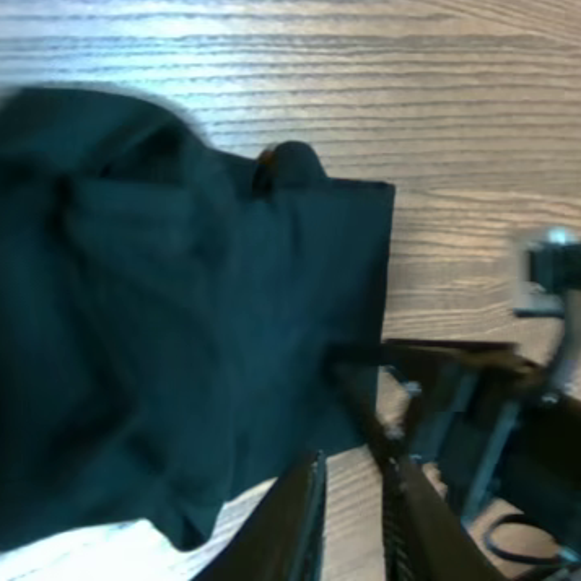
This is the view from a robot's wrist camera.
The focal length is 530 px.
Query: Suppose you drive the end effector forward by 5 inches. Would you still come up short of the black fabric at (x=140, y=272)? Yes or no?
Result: Yes
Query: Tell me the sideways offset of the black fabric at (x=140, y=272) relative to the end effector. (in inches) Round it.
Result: Left 4 inches
